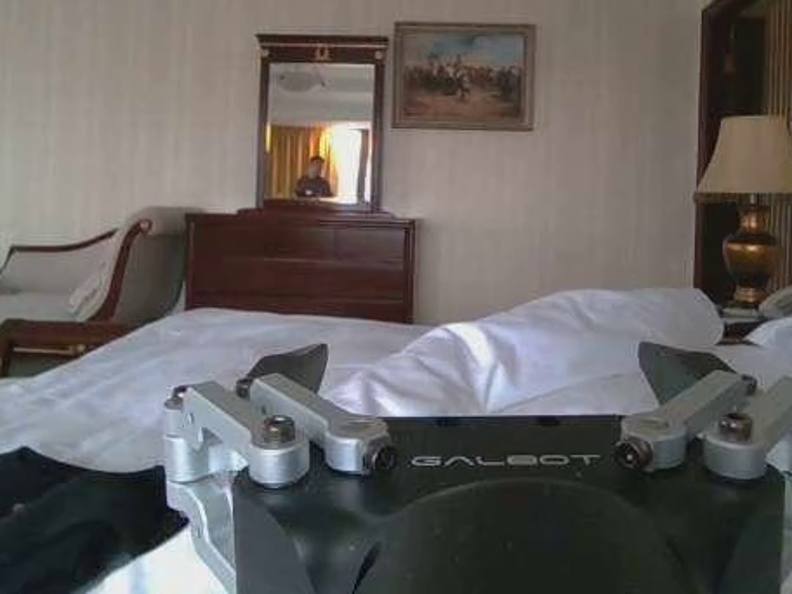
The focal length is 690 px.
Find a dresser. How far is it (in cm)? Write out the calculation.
Location: (296, 259)
Endpoints: (187, 252), (414, 268)
Span in pixels = √((414 − 187)² + (268 − 252)²) = 228 px
Real span ≈ 115.4 cm
Depth = focal length × real span ÷ span in pixels = 690 × 115.4 ÷ 228 = 349.2 cm
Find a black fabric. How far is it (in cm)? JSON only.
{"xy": [18, 530], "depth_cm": 57.2}
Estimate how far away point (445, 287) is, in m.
3.883
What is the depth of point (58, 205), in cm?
392.1
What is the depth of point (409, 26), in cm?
389.0
